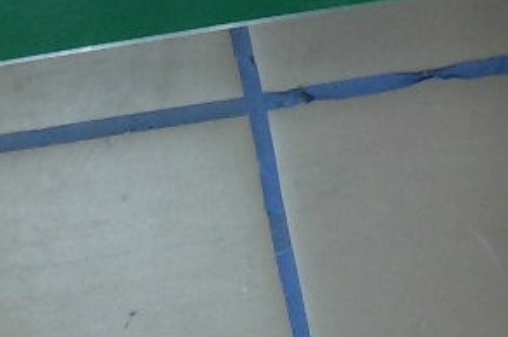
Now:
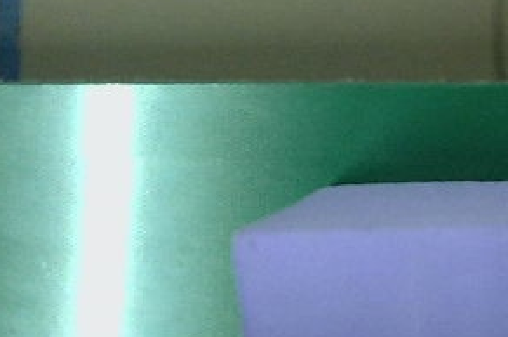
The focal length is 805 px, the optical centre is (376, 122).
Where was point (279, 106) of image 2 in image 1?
out of view
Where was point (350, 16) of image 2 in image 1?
out of view
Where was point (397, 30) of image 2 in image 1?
out of view
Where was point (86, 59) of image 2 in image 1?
out of view
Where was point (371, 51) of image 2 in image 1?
out of view
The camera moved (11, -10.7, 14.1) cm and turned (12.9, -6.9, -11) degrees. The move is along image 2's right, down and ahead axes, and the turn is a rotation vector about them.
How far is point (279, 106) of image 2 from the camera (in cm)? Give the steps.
In image 1: out of view, so can't triangulate
Depth by eye: about 19.1 cm
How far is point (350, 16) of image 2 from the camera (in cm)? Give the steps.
In image 1: out of view, so can't triangulate
Depth by eye: about 25.6 cm
